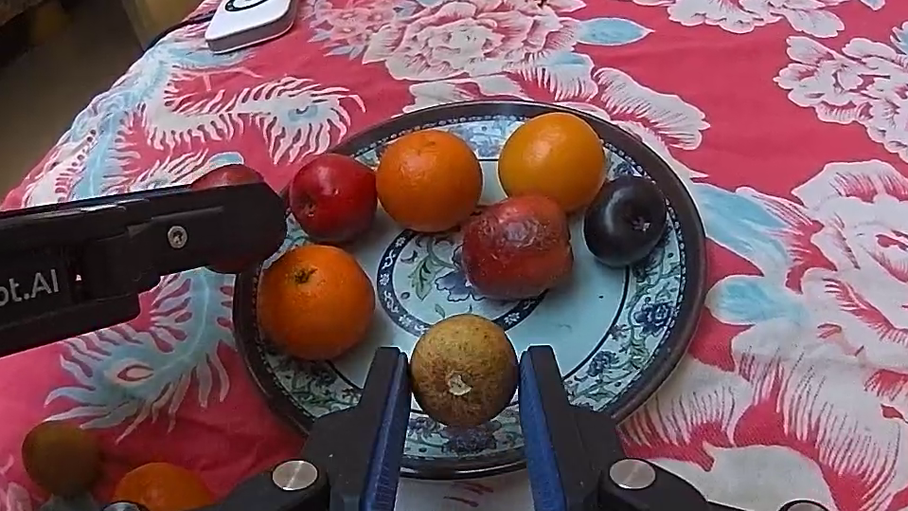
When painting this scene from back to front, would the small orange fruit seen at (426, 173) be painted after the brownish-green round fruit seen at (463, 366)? no
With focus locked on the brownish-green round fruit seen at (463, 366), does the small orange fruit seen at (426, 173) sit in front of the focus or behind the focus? behind the focus
